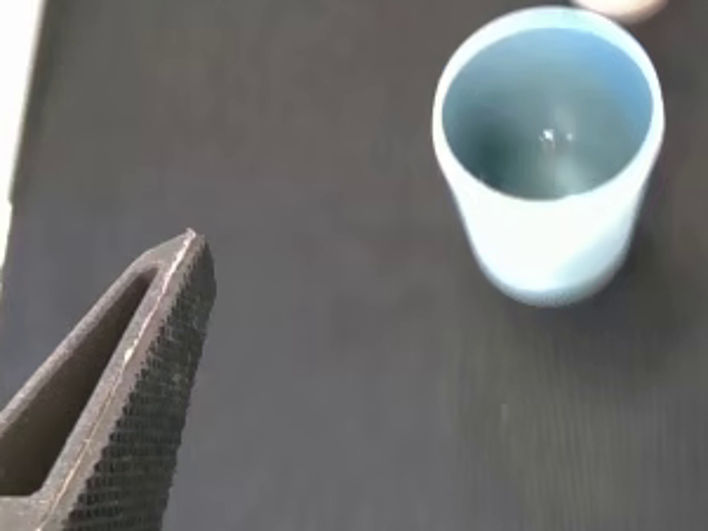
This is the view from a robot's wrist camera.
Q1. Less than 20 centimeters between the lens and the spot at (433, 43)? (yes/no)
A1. No

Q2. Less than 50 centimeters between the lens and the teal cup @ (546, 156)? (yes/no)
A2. Yes

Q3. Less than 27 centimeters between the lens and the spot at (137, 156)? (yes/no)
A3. No

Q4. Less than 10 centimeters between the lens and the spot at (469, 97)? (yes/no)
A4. No

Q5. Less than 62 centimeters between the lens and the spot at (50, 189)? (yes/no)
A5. Yes

